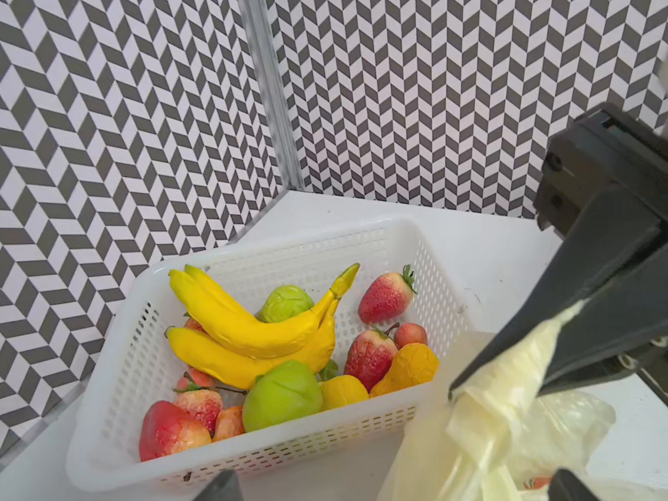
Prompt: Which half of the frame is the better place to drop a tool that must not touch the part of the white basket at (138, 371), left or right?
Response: Right.

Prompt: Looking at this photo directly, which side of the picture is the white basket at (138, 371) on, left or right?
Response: Left.

